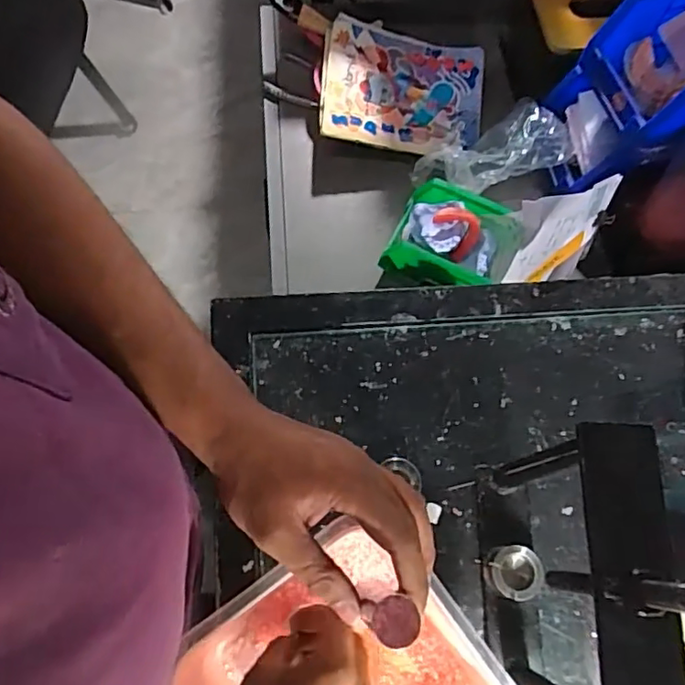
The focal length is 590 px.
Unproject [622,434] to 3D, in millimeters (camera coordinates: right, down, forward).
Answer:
(140, 46, 297)

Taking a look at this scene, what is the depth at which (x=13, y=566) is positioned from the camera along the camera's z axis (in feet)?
0.60

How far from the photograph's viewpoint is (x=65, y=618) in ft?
0.66

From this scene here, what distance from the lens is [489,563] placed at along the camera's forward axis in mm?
451

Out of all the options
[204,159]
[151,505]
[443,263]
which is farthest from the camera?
[204,159]

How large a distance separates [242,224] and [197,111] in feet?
1.23

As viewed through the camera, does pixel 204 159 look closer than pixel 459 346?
No

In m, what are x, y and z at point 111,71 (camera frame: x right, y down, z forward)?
(-0.613, -0.718, 1.570)

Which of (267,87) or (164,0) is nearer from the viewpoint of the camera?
(267,87)

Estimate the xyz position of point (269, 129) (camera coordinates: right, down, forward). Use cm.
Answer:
(-9.9, -28.8, 80.1)

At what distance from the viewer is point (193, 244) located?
4.553 feet

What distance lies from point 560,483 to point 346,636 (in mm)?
225

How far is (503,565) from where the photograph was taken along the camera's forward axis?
17.58 inches

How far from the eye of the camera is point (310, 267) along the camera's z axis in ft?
2.45

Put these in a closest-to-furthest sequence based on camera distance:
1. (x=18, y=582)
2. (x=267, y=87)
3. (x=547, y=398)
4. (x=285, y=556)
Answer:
(x=18, y=582) < (x=285, y=556) < (x=547, y=398) < (x=267, y=87)

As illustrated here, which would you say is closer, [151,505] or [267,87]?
[151,505]

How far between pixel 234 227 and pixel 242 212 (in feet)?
0.14

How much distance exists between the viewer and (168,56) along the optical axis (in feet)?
4.97

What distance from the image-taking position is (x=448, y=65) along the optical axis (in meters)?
0.77

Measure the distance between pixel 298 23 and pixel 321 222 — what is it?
260mm

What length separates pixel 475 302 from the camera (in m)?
0.52

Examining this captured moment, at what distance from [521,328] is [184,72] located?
50.72 inches

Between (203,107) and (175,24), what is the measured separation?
271mm
